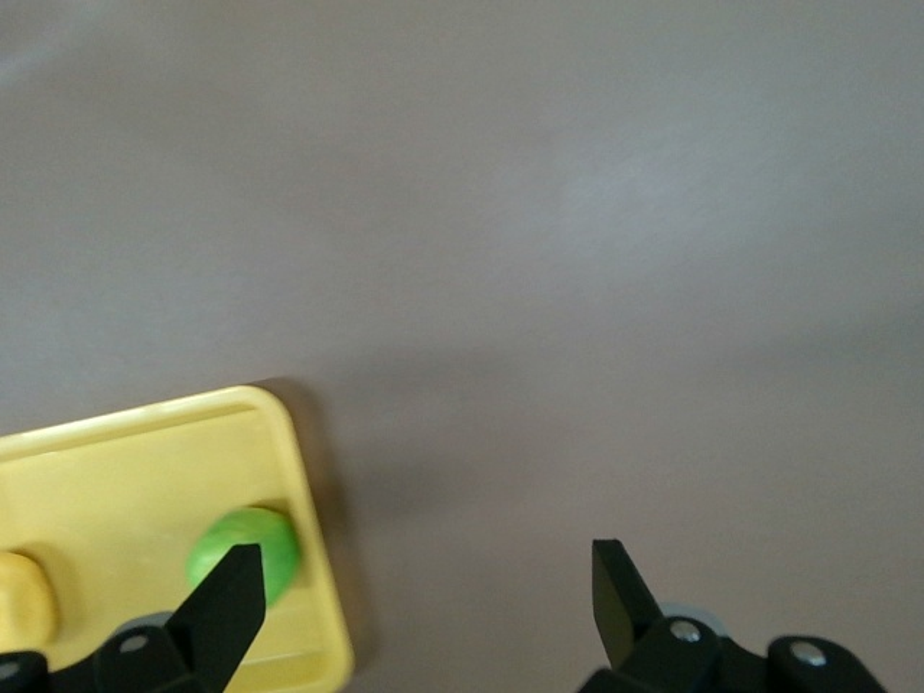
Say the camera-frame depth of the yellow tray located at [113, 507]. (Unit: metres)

0.462 m

